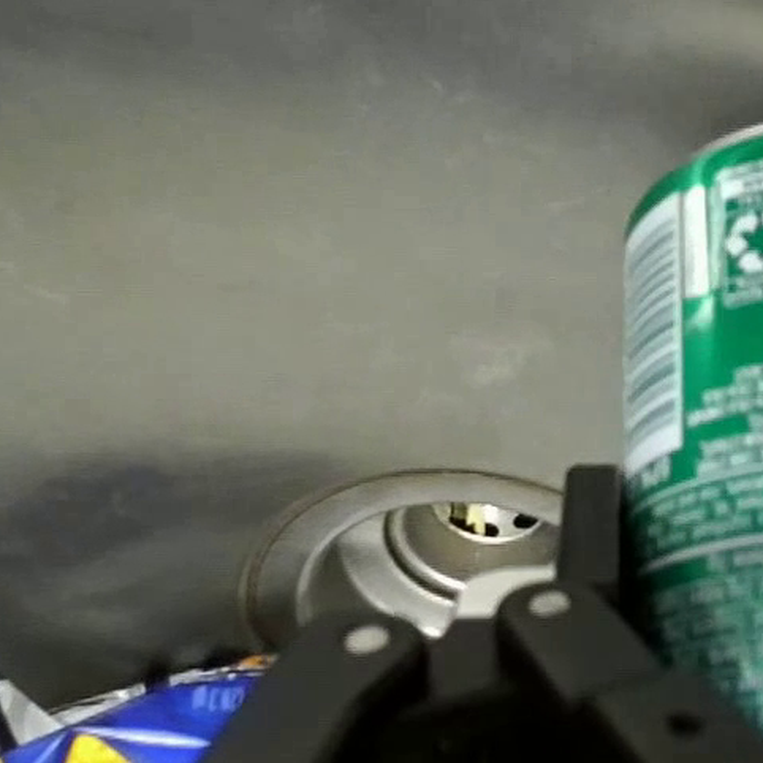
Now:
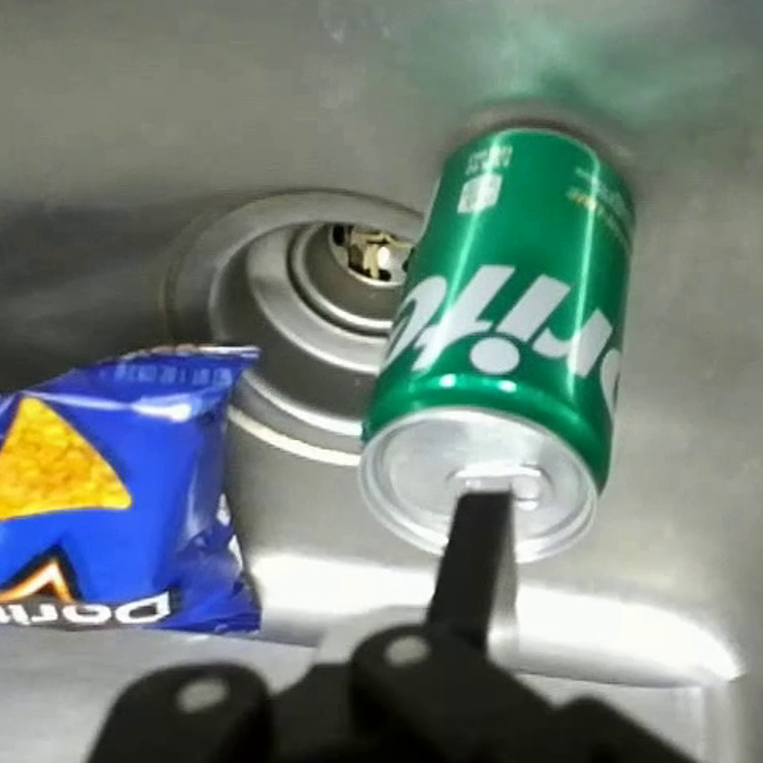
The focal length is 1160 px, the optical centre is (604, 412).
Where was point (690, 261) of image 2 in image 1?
out of view
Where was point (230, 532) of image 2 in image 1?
out of view
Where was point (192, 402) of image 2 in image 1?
hidden
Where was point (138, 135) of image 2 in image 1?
[231, 415]
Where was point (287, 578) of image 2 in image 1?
out of view
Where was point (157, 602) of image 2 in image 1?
out of view
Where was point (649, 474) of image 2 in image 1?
out of view
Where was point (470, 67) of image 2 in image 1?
hidden
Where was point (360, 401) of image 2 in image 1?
hidden
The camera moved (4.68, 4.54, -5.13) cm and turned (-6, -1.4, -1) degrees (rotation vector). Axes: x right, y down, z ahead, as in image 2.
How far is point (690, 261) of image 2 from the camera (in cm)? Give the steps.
Match in image 1: out of view, so can't triangulate
Depth ≈ 31.5 cm
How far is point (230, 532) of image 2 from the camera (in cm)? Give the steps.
Match in image 1: out of view, so can't triangulate
Depth ≈ 37.2 cm
